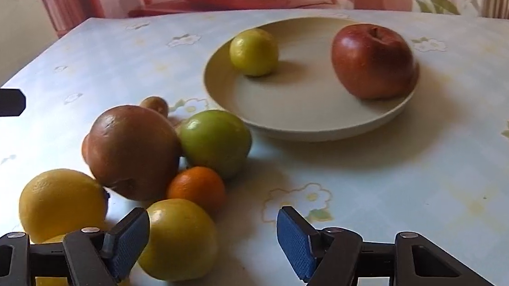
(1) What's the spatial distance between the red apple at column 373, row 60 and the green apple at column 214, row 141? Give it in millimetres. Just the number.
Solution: 130
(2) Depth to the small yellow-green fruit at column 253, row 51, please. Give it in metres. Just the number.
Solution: 0.308
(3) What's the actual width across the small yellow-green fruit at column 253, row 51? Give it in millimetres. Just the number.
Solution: 47
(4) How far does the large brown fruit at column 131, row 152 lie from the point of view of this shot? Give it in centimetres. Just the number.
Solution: 20.7
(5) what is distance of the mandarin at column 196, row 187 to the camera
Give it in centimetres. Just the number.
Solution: 20.2
